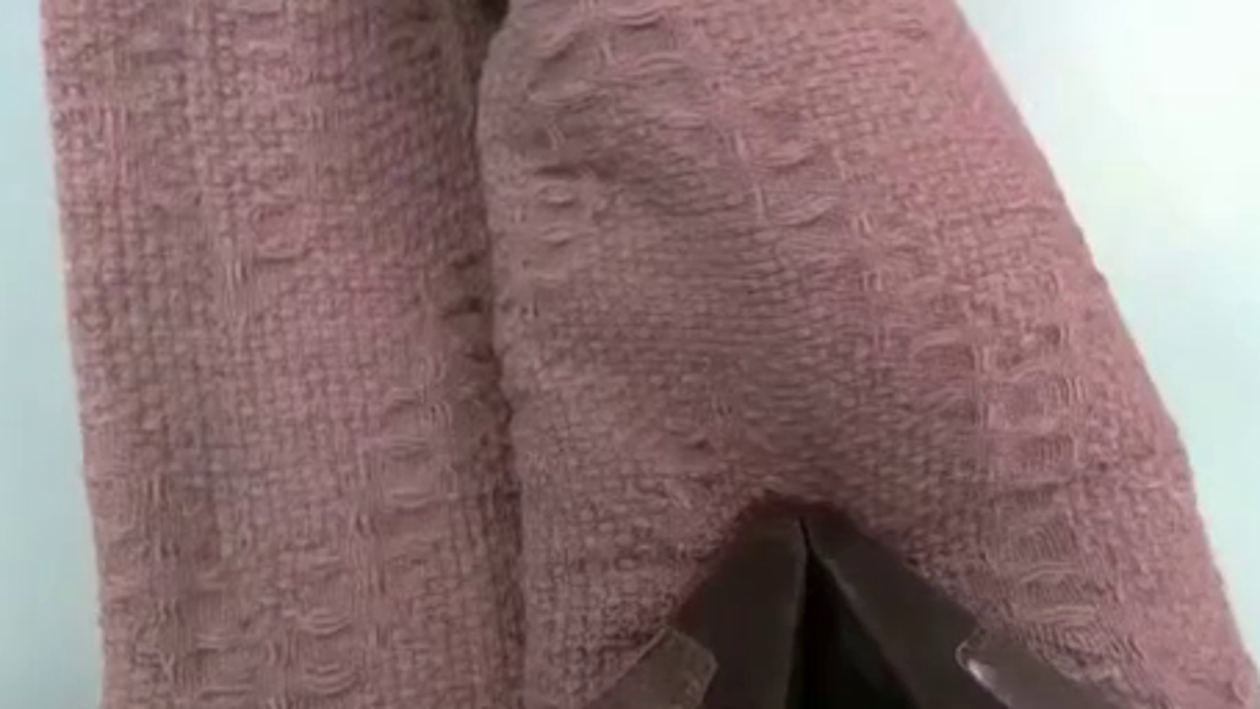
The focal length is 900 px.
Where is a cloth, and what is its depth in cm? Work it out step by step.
Location: (577, 250)
Edges: (72, 331), (1110, 296)
Size in pixels = sqrt((1110 - 72)**2 + (331 - 296)**2) = 1039 px
Physical size ~ 13.3 cm
Depth = focal length * physical size / size in pixels = 900 * 13.3 / 1039 = 11.5 cm
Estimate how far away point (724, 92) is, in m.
0.110
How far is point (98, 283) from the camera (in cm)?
11.5
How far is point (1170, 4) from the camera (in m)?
0.175
